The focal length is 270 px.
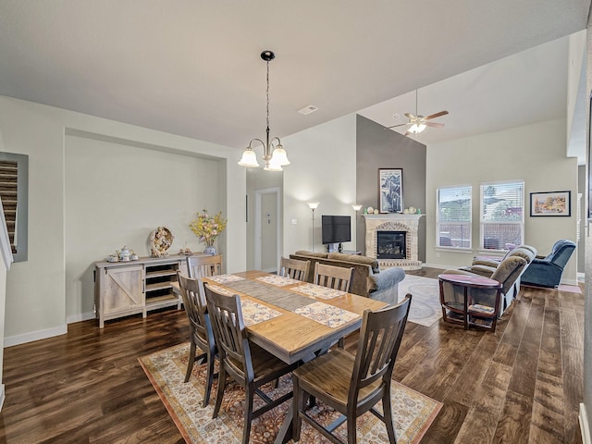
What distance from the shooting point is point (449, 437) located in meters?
1.68

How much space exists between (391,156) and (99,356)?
25.1ft

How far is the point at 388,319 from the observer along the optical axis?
1.31 metres

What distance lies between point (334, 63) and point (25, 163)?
3.48 meters

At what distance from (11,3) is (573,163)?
8.37 m

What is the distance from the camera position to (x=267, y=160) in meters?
2.51

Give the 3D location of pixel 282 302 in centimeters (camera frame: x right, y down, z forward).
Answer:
(-10, 62, 204)

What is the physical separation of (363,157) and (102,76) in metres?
6.50

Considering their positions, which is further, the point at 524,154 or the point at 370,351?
the point at 524,154

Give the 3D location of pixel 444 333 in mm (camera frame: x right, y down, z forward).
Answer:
(1802, 1353, 3217)

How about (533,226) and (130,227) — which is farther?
(533,226)

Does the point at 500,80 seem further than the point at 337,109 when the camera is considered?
Yes

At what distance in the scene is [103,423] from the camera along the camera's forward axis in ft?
5.94

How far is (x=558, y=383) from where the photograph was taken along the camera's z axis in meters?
2.23

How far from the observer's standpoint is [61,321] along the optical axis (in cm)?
319

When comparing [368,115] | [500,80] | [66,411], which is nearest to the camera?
[66,411]

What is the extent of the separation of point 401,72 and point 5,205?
424 cm

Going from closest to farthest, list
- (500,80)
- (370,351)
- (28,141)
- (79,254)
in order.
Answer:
1. (370,351)
2. (28,141)
3. (79,254)
4. (500,80)

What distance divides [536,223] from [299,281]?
20.5ft

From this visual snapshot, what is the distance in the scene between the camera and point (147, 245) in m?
4.18

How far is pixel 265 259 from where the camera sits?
6477 mm

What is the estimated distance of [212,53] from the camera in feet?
6.92

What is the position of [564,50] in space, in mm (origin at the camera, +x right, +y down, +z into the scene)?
(4154, -2653, 4098)
